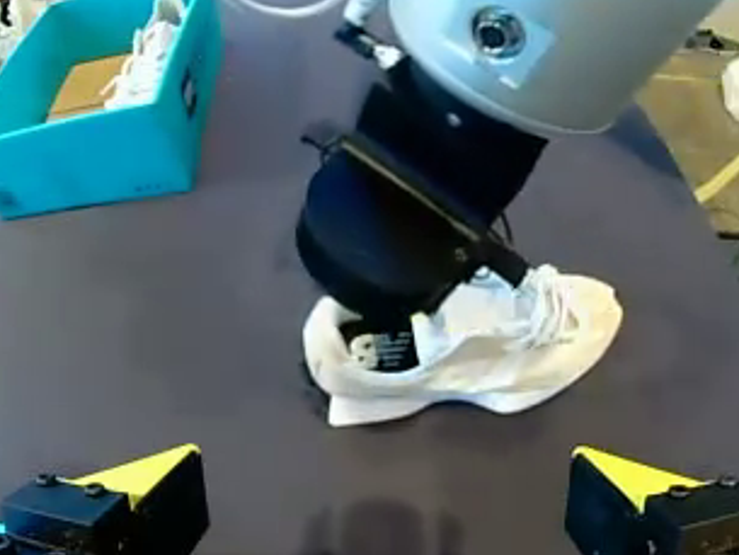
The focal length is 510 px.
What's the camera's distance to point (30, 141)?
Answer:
47.7 cm
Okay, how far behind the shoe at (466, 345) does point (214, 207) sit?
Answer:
20.2 cm
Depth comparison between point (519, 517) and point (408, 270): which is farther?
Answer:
point (519, 517)
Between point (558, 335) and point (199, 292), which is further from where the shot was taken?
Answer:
point (199, 292)
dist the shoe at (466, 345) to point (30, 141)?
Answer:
51.2 cm
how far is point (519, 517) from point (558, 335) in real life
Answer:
15.8 cm
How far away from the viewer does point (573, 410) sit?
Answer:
43.5 cm
